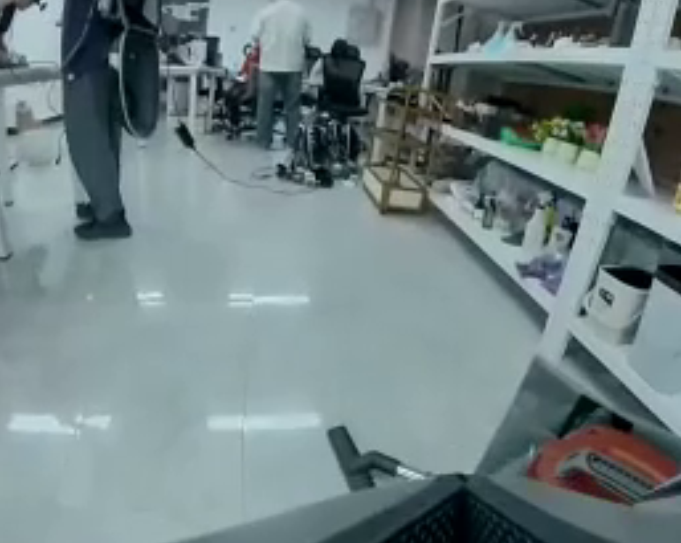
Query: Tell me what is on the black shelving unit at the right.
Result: The shelving unit is white, not black, and it holds bottles, small potted plants and bins, among other things.
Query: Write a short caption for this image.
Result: Busy workroom with stocked white shelves
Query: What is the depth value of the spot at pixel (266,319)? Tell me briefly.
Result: The spot at pixel (266,319) sits about 53.4 in away.
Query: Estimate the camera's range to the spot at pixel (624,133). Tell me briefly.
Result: About 34.7 in from the camera.
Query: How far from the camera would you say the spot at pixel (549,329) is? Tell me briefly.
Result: I'd say 47.7 in.
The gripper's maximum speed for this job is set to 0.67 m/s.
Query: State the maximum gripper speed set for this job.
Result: The maximum gripper speed is 0.67 m/s.
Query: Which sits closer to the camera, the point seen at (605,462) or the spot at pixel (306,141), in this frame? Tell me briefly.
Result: Should be the point seen at (605,462).
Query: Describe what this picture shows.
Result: A workshop-like room with a shiny pale floor, white shelves of assorted items on the right, and people standing near desks and a black office chair in the background.
